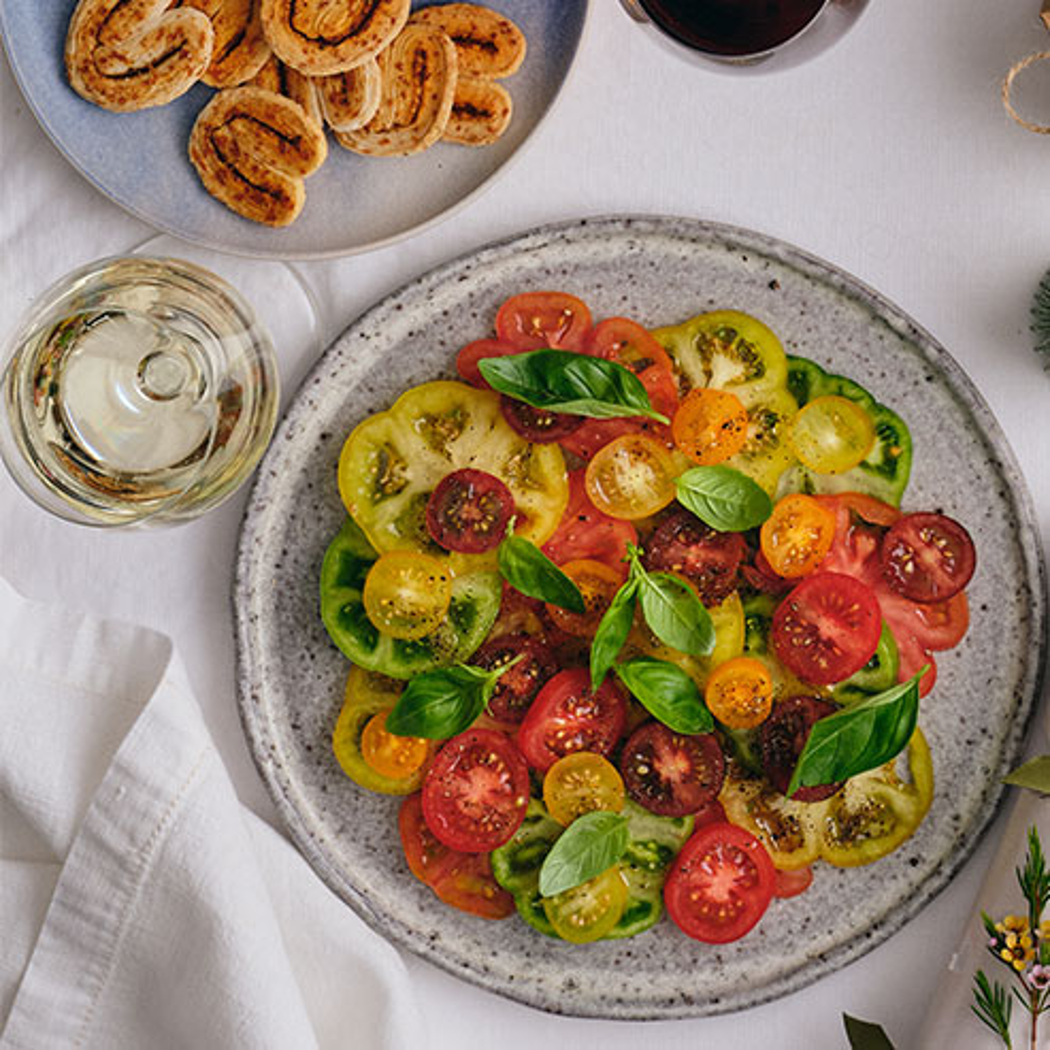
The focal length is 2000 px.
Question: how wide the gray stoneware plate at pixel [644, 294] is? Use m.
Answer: 0.294 m

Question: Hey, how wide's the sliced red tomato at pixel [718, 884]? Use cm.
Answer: 3.7 cm

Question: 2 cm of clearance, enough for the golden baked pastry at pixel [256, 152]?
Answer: no

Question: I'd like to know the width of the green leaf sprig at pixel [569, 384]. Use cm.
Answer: 2.1 cm

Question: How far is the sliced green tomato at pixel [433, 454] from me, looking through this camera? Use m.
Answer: 0.719 m

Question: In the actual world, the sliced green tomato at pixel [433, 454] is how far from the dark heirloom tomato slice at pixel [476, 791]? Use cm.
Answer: 12.1 cm

